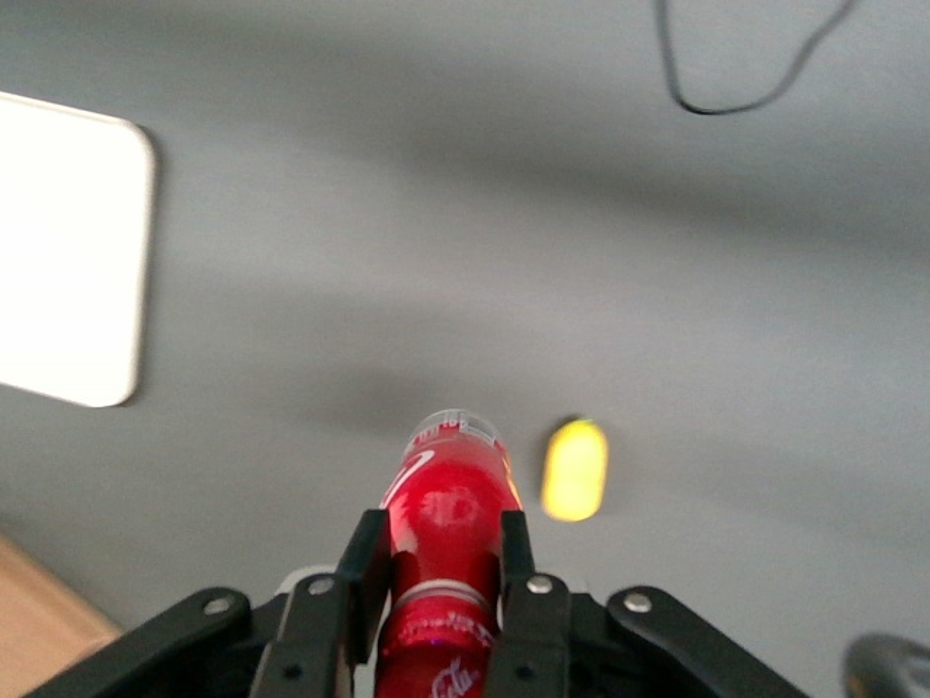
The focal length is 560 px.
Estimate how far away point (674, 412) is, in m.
0.485
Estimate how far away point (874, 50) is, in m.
0.418
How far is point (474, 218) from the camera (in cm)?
47.2
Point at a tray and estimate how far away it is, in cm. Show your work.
Position in the image: (67, 253)
Endpoints: (78, 109), (78, 404)
Apparent span = 404 - 109 = 295 px
Real span ≈ 27.4 cm
Depth = focal length × real span / apparent span = 560 × 27.4 / 295 = 52.0 cm
